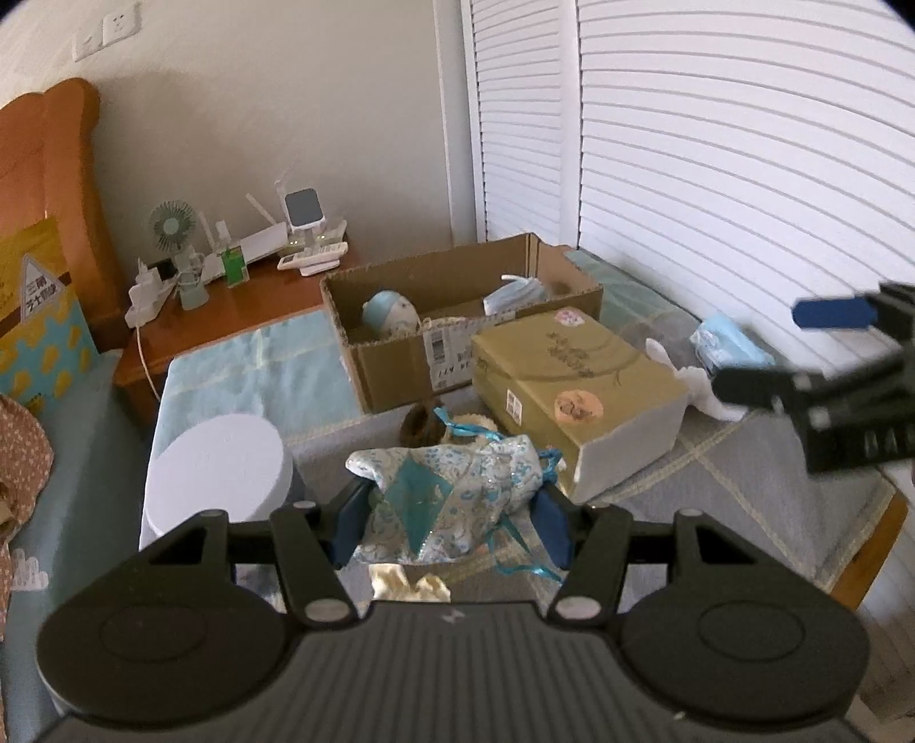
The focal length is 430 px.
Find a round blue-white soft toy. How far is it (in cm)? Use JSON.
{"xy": [389, 313], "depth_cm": 36.4}
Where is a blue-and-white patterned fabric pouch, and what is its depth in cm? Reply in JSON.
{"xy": [443, 496], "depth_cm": 13.8}
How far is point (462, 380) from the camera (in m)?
0.348
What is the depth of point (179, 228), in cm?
61.5
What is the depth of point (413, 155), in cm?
90.7
